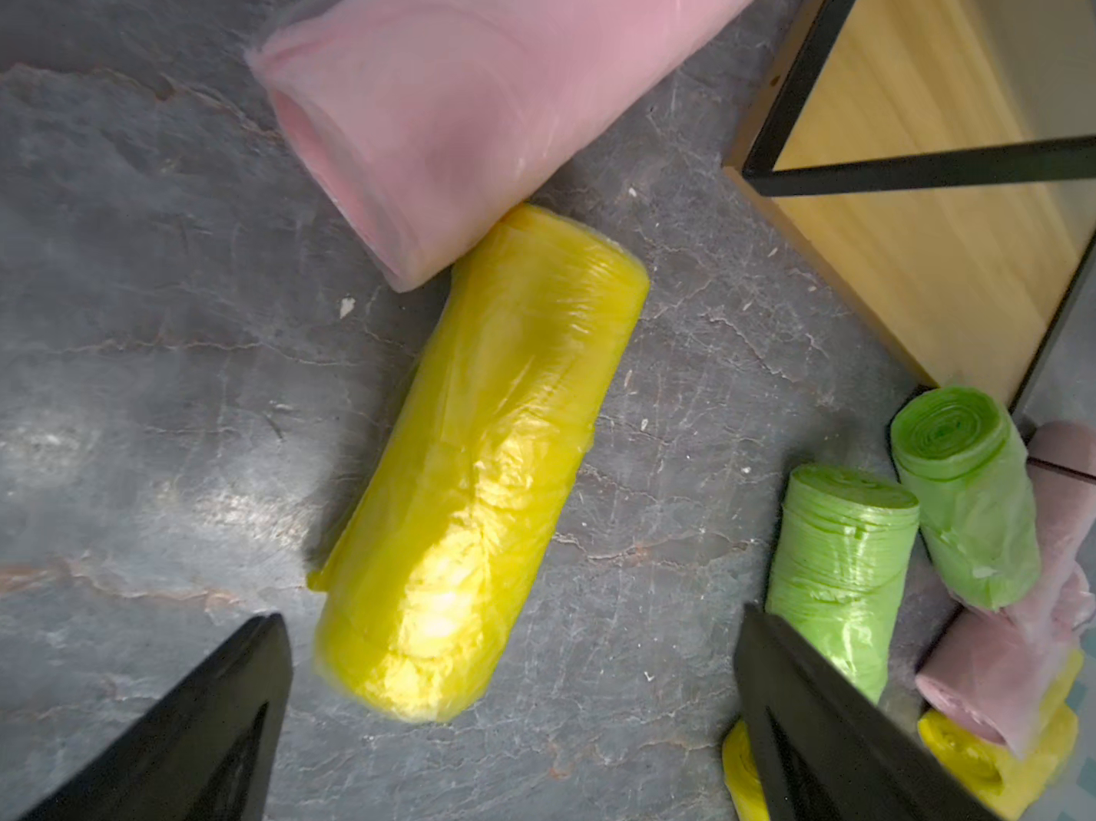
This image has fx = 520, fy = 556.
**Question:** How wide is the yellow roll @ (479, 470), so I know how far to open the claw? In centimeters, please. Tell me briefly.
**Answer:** Looks like 5.3 centimetres.

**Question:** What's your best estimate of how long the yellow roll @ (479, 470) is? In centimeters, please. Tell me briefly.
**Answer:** Around 12.9 centimetres, longest side.

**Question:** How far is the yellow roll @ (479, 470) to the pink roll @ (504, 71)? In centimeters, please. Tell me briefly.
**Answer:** 8.8 centimetres or so.

